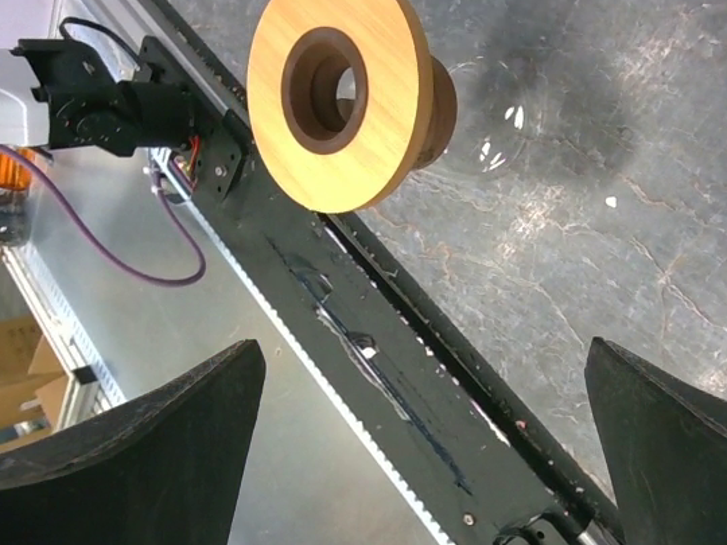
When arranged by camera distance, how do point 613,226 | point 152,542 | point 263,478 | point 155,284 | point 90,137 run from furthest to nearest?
point 155,284 > point 263,478 > point 90,137 > point 613,226 > point 152,542

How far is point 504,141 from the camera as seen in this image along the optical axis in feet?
1.27

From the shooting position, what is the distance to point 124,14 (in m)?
0.69

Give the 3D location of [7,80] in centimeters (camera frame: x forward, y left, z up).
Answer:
(48.2, 27.1, 14.8)

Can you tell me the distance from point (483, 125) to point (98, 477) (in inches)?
14.28

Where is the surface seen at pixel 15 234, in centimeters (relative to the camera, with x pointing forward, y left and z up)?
(98.0, 54.3, 5.8)

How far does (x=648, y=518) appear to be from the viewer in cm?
10.2

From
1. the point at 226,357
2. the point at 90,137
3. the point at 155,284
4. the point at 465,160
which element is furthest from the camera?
the point at 155,284

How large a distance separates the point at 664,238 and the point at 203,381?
0.30 meters

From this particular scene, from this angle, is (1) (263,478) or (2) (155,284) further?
(2) (155,284)

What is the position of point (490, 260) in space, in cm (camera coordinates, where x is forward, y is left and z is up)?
(41.1, -9.2, 0.9)

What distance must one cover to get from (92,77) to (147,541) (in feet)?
1.68

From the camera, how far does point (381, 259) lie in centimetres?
49.0

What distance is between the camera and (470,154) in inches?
16.10

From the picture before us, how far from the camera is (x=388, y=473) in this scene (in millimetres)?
512

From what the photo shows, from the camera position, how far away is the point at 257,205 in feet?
1.89

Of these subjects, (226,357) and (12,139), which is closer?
(226,357)

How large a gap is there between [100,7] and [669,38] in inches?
25.68

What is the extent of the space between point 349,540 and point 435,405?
0.645 ft

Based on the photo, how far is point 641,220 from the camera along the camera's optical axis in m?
0.33

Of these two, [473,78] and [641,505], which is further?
[473,78]

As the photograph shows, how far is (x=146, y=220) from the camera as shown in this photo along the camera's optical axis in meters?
0.72

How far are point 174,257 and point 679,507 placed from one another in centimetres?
66.3
